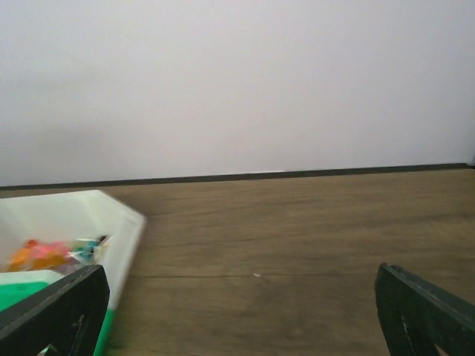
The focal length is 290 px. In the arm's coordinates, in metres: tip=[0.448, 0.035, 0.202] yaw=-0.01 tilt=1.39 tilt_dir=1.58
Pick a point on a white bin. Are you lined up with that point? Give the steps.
White bin: at (90, 214)
Going straight down, the gripper lands: below the image
Offset right in the image ≈ -0.198 m
Offset up in the image ≈ 0.200 m
Image right, in the arm's axes = (cos(yaw), sin(yaw)) = (cos(-0.01), sin(-0.01)) = (1.000, -0.010)
Image up, in the arm's axes = (-sin(yaw), cos(yaw)) = (0.010, 1.000)
Move = offset right × image right + offset up × image up = -0.198 × (1.000, -0.010) + 0.200 × (0.010, 1.000) = (-0.196, 0.202) m
New position = tip + move = (0.448, 0.035) + (-0.196, 0.202) = (0.252, 0.237) m
Distance to move = √((-0.196)² + 0.202²) = 0.281 m
Lined up (within 0.02 m)? 0.281 ≥ 0.02, so no
